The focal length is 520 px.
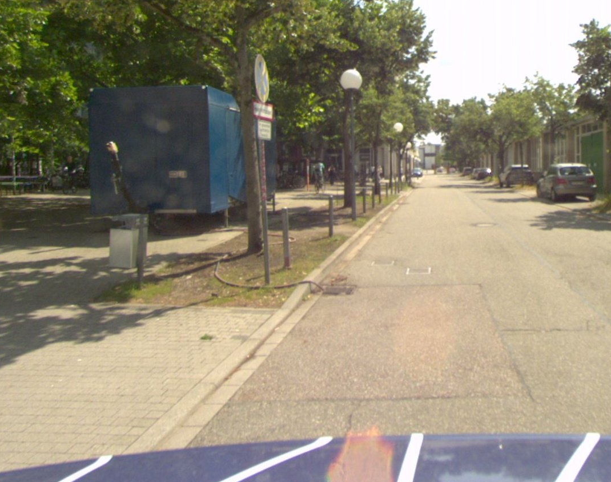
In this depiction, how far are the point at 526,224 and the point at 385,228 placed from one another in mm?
4014

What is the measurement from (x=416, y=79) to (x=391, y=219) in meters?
29.1

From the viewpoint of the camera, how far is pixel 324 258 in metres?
9.40

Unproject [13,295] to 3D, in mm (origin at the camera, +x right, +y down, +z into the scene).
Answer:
(-3468, 617, 7615)

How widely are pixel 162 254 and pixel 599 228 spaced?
33.7 ft

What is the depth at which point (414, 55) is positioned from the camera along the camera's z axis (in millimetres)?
16263

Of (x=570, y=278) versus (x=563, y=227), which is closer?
(x=570, y=278)

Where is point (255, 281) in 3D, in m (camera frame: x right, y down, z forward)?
(-0.58, 0.54, 7.73)

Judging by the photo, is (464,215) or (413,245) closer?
(413,245)

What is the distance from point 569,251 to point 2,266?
31.2 ft

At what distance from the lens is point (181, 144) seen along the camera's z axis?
11.1m

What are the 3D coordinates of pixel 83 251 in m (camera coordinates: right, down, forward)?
(-3.73, 0.10, 10.42)

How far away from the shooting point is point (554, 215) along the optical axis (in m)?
15.9

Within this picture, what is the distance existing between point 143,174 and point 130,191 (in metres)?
0.45

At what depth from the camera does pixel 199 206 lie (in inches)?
440

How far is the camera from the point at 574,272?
7.44 m

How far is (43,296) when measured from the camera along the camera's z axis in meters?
7.54

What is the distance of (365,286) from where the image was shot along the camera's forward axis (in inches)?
299

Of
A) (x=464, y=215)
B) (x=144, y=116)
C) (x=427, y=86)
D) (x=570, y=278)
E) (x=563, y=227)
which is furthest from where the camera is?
(x=427, y=86)

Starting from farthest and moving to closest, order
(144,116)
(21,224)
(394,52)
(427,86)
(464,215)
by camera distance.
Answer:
1. (427,86)
2. (464,215)
3. (21,224)
4. (394,52)
5. (144,116)

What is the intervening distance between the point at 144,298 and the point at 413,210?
1415 cm

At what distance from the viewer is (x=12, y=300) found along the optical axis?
7441 mm

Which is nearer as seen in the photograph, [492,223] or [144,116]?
[144,116]
